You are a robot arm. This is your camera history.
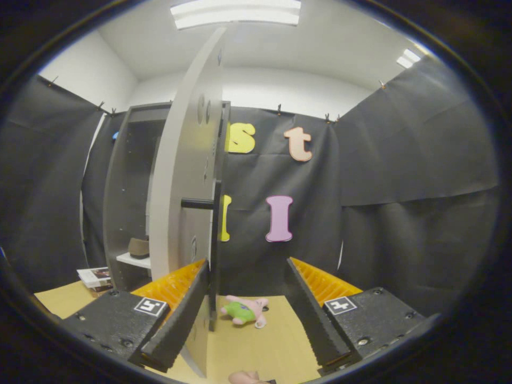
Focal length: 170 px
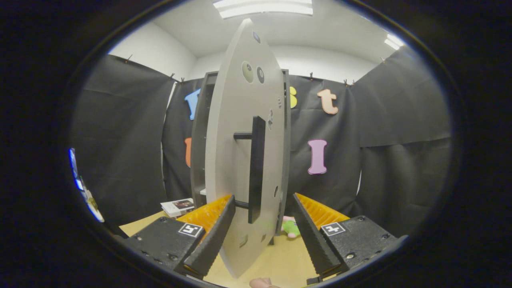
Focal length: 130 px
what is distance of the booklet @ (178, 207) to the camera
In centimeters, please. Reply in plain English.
62.5 centimetres, roughly.

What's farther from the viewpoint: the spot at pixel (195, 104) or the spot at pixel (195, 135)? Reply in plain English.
The farther one is the spot at pixel (195, 104).

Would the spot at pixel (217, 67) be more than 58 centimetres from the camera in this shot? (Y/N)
Y.

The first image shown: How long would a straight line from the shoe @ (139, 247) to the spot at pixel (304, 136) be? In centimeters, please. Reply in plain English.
Looks like 115.8 centimetres.

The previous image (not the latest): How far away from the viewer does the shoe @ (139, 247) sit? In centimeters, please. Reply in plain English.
47.4 centimetres, roughly.

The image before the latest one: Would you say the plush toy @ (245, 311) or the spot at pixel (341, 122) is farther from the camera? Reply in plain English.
Farther: the spot at pixel (341, 122)

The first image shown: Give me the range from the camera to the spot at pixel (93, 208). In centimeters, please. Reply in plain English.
About 78.6 centimetres.

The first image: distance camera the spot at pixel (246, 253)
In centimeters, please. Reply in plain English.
Close to 93.1 centimetres.

